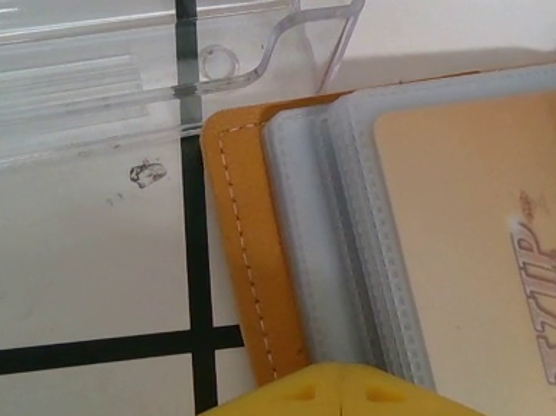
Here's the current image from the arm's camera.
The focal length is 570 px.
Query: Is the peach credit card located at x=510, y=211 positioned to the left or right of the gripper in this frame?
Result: Right
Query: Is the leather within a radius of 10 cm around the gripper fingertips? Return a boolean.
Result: True
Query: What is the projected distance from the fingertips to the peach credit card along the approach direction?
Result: 2.0 cm
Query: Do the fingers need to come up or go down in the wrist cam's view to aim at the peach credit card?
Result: Up
